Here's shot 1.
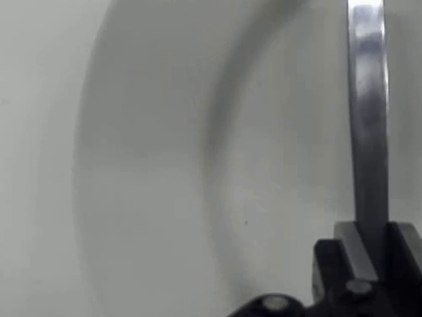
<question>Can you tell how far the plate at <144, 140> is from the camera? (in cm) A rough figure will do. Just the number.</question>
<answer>20</answer>
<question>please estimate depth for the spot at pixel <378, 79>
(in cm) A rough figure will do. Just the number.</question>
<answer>17</answer>
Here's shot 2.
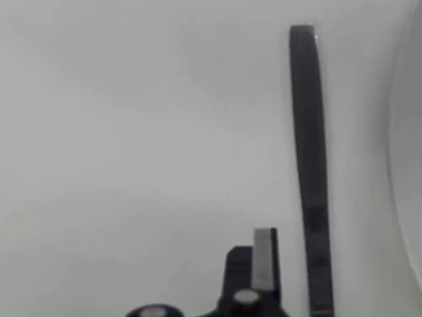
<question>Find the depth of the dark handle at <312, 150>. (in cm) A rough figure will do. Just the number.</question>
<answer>22</answer>
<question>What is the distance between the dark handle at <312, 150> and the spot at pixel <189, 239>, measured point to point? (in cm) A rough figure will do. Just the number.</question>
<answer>6</answer>
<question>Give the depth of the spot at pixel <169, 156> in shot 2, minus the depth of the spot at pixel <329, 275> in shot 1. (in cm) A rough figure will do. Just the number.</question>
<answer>9</answer>
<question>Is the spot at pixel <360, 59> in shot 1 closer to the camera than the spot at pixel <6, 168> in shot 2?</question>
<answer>yes</answer>
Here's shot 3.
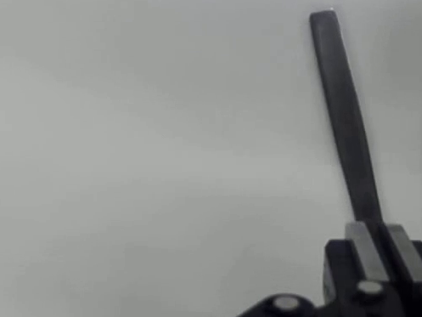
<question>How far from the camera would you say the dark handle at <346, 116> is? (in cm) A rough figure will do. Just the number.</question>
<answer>21</answer>
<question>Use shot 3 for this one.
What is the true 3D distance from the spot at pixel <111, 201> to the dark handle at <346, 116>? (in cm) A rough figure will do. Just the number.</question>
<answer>9</answer>
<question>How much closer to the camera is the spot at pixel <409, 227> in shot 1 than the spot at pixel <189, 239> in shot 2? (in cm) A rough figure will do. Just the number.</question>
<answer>6</answer>
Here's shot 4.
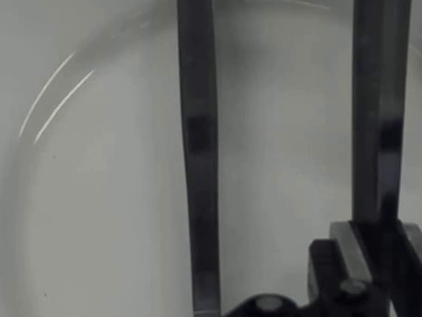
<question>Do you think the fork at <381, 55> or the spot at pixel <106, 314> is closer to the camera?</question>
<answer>fork at <381, 55></answer>
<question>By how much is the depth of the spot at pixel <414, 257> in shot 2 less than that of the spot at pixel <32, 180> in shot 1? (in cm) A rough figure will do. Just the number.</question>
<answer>3</answer>
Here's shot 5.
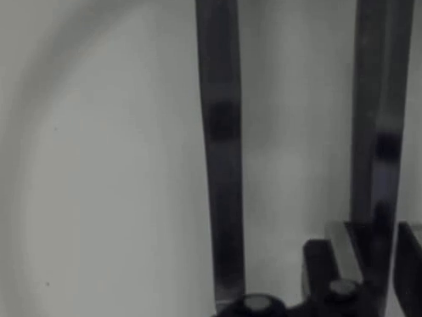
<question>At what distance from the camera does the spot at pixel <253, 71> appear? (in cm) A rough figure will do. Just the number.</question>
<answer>18</answer>
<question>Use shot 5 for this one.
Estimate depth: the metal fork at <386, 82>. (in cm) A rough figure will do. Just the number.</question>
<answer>16</answer>
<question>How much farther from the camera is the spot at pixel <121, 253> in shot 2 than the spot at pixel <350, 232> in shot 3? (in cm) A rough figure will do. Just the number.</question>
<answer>7</answer>
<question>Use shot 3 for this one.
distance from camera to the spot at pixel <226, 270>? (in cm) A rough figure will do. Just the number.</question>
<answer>21</answer>
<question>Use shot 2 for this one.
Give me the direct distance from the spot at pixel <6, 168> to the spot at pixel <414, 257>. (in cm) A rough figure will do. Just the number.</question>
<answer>16</answer>
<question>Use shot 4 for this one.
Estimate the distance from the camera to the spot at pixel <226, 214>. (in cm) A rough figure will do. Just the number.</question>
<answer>20</answer>
